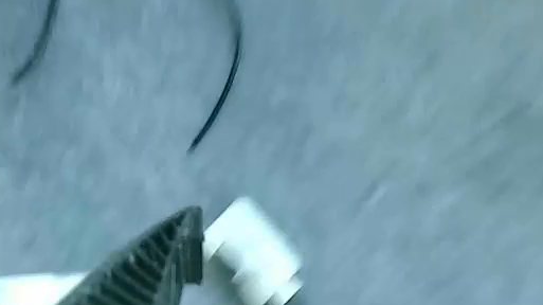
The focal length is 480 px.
**Question:** How far away does the white plug sit from the point where this was shot?
**Answer:** 0.247m.

**Question:** I'd like to know the width of the white plug.
**Answer:** 0.037m.

**Question:** Whats the length of the white plug
**Answer:** 0.056m.

